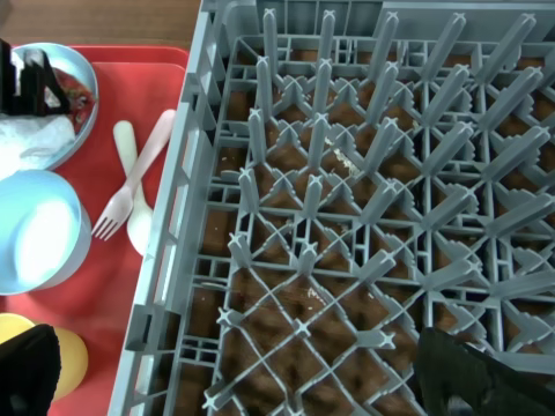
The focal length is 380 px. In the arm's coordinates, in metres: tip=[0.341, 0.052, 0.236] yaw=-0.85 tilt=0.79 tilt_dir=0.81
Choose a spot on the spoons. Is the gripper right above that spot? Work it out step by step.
Spoons: pixel (139, 231)
Spot straight below the gripper: (263, 347)
Error right in the image ≈ -0.119 m
Error up in the image ≈ 0.104 m
Image right, in the arm's axes = (cos(yaw), sin(yaw)) = (cos(-0.85), sin(-0.85)) = (0.660, -0.751)
Image up, in the arm's axes = (-sin(yaw), cos(yaw)) = (0.751, 0.660)
Move = error right × image right + error up × image up = -0.119 × (0.660, -0.751) + 0.104 × (0.751, 0.660) = (0.000, 0.158) m
Target = tip + move = (0.341, 0.052) + (0.000, 0.158) = (0.341, 0.210) m
Length of the move = √(0.000² + 0.158²) = 0.158 m
Lined up (within 0.02 m)? 0.158 ≥ 0.02, so no
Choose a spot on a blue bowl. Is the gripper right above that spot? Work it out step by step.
Blue bowl: pixel (22, 236)
Spot straight below the gripper: (263, 347)
Error right in the image ≈ -0.243 m
Error up in the image ≈ 0.102 m
Image right, in the arm's axes = (cos(yaw), sin(yaw)) = (cos(-0.85), sin(-0.85)) = (0.660, -0.751)
Image up, in the arm's axes = (-sin(yaw), cos(yaw)) = (0.751, 0.660)
Move = error right × image right + error up × image up = -0.243 × (0.660, -0.751) + 0.102 × (0.751, 0.660) = (-0.084, 0.250) m
Target = tip + move = (0.341, 0.052) + (-0.084, 0.250) = (0.257, 0.302) m
Length of the move = √((-0.084)² + 0.250²) = 0.264 m
Lined up (within 0.02 m)? 0.264 ≥ 0.02, so no
